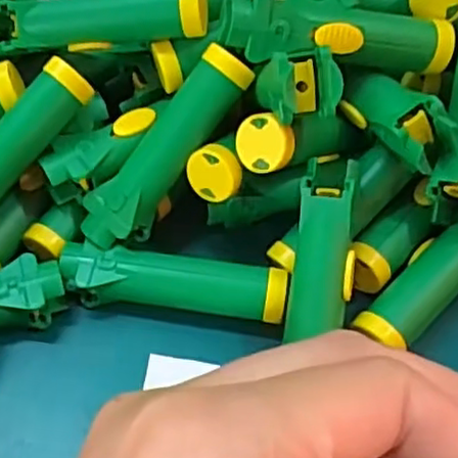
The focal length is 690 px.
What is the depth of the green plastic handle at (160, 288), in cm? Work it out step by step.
Opposite edges: (60, 270), (287, 292)
Real size ≈ 8.3 cm
Apparent size = √((287 - 60)² + (292 - 270)²) = 228 px
Depth = focal length × real size / apparent size = 690 × 8.3 / 228 = 25.1 cm
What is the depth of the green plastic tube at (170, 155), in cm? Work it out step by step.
Opposite edges: (242, 62), (91, 244)
Real size ≈ 8.5 cm
Apparent size = √((242 - 91)² + (244 - 62)²) = 236 px
Depth = focal length × real size / apparent size = 690 × 8.5 / 236 = 24.9 cm
